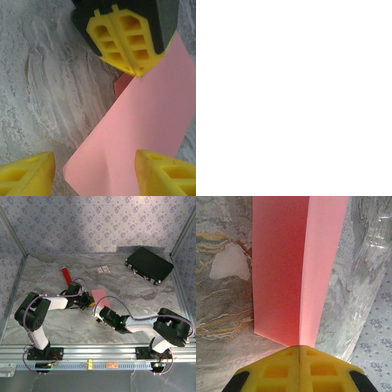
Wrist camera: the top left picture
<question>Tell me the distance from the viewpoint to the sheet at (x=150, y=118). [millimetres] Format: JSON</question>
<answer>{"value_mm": 134}</answer>
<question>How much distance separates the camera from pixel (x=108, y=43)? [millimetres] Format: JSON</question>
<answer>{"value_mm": 111}</answer>
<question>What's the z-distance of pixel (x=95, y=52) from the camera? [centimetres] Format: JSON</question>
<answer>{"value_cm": 12.0}</answer>
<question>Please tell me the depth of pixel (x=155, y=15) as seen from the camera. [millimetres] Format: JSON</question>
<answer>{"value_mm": 75}</answer>
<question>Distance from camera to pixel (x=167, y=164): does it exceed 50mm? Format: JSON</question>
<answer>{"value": true}</answer>
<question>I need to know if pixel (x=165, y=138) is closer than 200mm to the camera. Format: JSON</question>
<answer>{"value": true}</answer>
